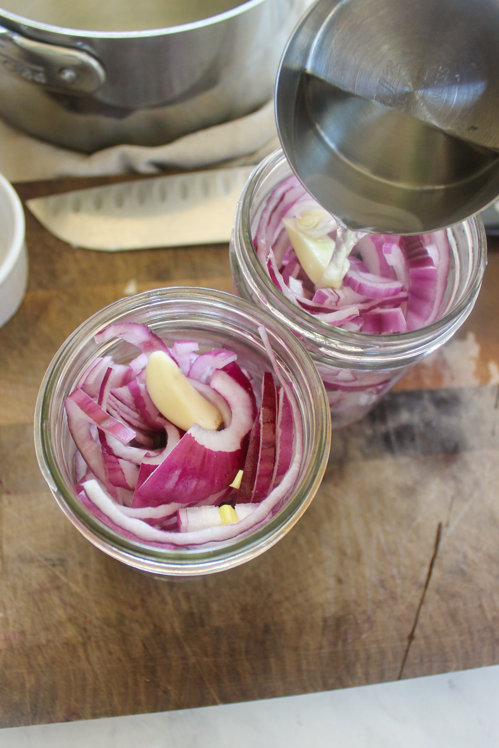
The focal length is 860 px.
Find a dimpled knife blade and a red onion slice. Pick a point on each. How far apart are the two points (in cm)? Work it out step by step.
Dimpled knife blade: at (147, 211), depth ≈ 36.3 cm
Red onion slice: at (202, 455), depth ≈ 25.8 cm
Difference across the image ≈ 9.7 cm
Depth difference = 36.3 - 25.8 = 10.5 cm
Total distance = √(difference across the image² + depth difference²) = √(9.7² + 10.5²) = 14.3 cm
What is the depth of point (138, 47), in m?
0.33
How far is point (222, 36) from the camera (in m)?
0.34
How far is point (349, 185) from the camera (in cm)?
26.7
